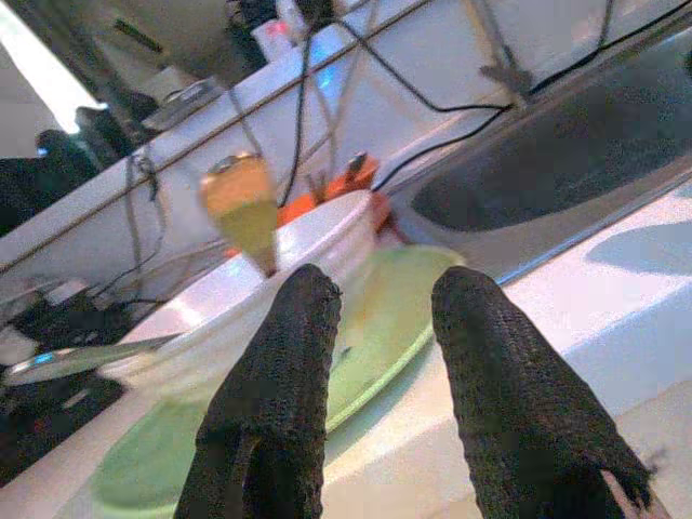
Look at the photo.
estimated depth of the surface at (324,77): 61.2 centimeters.
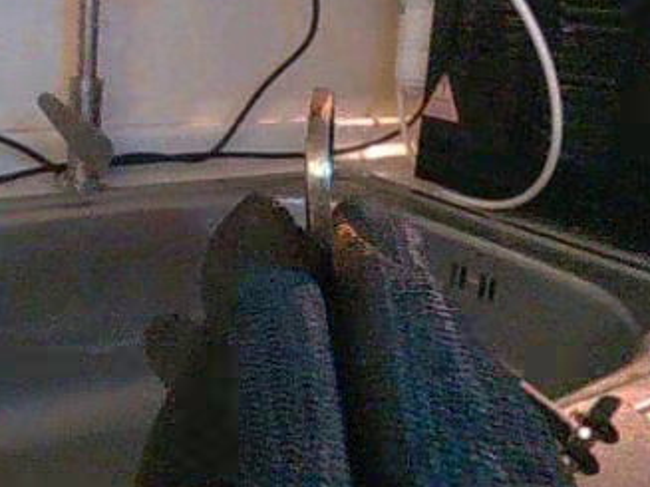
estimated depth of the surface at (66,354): 60.0 centimeters.
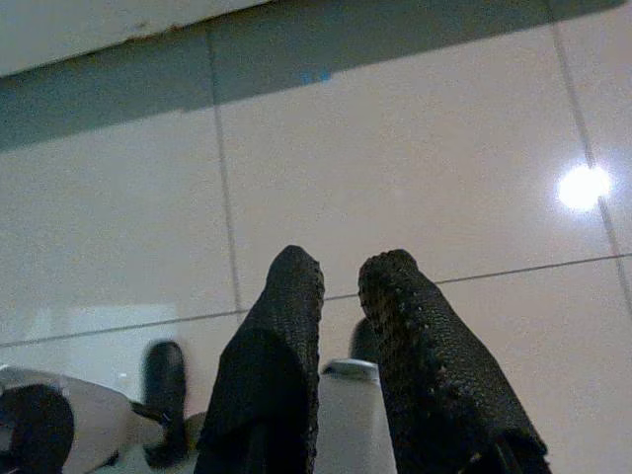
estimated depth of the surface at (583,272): 57.4 centimeters.
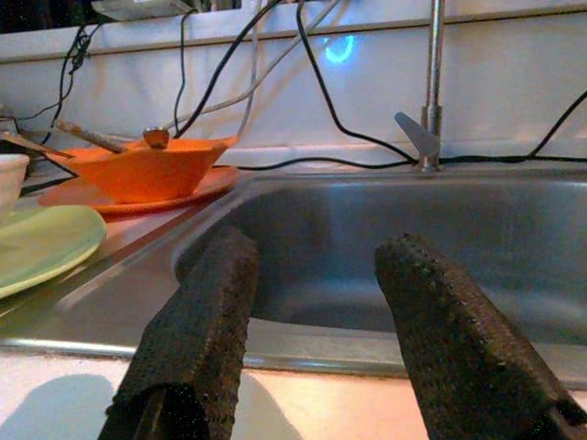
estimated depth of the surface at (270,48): 53.3 centimeters.
